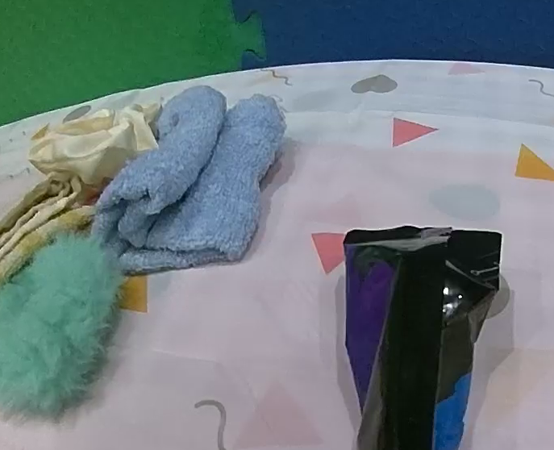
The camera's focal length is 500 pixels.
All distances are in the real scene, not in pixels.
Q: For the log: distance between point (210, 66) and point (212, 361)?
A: 33.9 centimetres
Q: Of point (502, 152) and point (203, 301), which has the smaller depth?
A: point (203, 301)
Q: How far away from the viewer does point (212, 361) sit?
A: 16.2 centimetres
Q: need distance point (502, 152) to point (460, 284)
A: 14.0 centimetres
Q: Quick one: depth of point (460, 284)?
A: 12.3 centimetres
